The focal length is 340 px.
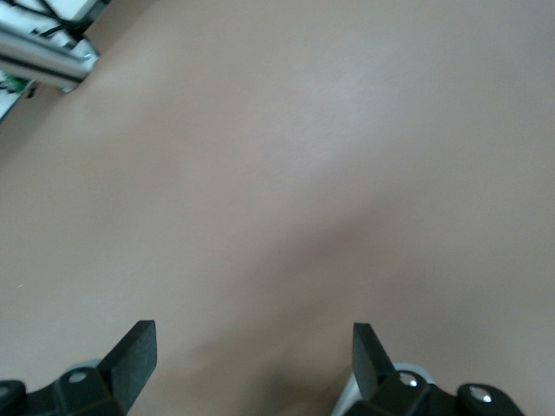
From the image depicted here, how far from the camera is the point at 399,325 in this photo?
0.469 meters

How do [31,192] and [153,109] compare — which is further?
[31,192]

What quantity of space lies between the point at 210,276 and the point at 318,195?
200 millimetres

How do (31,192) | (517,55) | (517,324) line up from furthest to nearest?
(31,192)
(517,324)
(517,55)

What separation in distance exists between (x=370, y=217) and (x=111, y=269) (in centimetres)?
39.9

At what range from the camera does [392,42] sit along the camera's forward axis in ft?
1.352

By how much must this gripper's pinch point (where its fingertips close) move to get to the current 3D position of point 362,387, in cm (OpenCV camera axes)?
(4.4, 1.2, -3.1)

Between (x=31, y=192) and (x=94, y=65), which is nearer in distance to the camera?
(x=94, y=65)

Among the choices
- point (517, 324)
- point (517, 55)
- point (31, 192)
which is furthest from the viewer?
point (31, 192)

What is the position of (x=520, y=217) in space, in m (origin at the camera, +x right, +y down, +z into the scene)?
(0.307, 0.010, 0.423)

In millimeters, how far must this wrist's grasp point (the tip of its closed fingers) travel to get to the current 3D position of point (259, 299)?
337

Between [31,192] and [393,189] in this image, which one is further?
[31,192]

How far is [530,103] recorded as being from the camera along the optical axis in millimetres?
401

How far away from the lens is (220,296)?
0.501 metres

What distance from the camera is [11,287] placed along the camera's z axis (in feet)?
1.806

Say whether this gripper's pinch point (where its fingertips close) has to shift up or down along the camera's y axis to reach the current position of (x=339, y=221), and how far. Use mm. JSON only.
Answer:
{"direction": "up", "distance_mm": 43}

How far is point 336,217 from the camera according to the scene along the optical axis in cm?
45.7

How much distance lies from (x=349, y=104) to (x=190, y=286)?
0.345 m

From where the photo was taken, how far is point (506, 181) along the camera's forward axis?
419 mm

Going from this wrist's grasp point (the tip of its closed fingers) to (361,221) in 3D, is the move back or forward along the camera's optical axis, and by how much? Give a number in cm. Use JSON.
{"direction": "forward", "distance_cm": 28.9}

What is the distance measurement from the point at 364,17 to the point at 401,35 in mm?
51

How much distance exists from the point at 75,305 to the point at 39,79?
1.127 ft

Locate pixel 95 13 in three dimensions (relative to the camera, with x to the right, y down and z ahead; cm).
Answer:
(-25.4, -27.1, 46.0)

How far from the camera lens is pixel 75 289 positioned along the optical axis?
53.4 cm

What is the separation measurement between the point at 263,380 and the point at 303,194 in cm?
29.6

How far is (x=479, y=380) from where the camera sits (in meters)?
0.465

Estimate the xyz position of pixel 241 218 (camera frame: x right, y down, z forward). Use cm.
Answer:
(-5.4, 1.3, 47.6)
